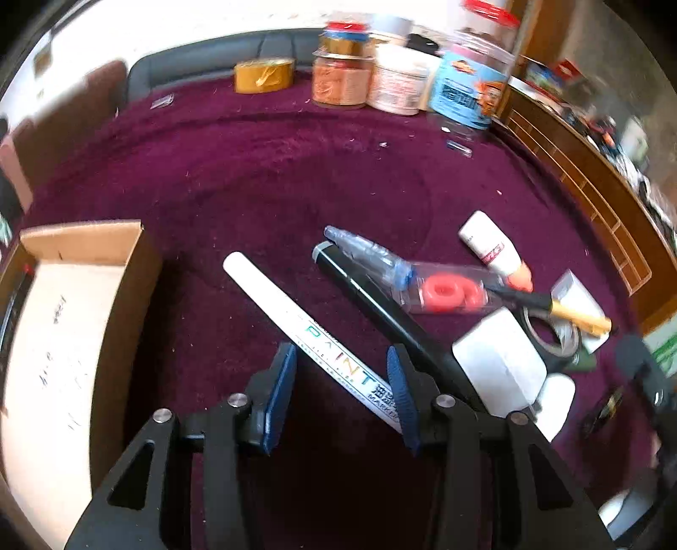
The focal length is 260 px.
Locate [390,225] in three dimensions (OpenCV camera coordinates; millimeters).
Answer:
(36, -44, 181)

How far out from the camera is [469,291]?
0.481 ft

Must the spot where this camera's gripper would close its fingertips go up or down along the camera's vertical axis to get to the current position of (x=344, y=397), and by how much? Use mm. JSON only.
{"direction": "down", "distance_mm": 19}

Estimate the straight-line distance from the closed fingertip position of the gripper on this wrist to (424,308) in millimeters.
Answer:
54

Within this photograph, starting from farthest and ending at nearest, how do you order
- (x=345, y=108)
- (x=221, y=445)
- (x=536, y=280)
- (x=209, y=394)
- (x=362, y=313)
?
(x=345, y=108), (x=536, y=280), (x=362, y=313), (x=209, y=394), (x=221, y=445)

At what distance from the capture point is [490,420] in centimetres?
6.7

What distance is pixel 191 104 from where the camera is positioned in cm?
29.2

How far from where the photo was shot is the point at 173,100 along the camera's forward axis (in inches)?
12.38

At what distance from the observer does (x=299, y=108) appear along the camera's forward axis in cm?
28.5

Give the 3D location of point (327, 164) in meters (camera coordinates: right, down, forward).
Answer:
(-0.011, -0.108, 0.213)

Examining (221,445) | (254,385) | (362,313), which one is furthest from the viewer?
(362,313)

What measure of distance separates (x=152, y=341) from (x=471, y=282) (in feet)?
0.64

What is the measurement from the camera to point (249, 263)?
0.456 feet

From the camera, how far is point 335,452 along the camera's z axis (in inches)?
4.03

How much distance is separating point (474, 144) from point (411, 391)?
0.36 m

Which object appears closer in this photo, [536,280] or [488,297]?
[488,297]

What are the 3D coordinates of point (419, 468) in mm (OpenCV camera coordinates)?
(39, 89, 100)

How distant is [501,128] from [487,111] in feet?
0.36

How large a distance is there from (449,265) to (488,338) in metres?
0.06

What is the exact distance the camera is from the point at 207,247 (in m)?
0.15

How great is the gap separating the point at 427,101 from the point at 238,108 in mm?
274

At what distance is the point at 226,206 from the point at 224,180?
35mm

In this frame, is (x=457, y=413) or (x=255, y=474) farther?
(x=255, y=474)

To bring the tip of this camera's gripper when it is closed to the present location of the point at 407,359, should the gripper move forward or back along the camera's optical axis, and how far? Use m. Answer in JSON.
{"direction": "back", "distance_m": 0.028}

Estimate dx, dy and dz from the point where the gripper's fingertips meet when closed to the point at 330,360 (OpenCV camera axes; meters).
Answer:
(-0.004, -0.001, -0.014)

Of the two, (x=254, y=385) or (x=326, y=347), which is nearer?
(x=254, y=385)

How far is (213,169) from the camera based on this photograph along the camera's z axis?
0.20 meters
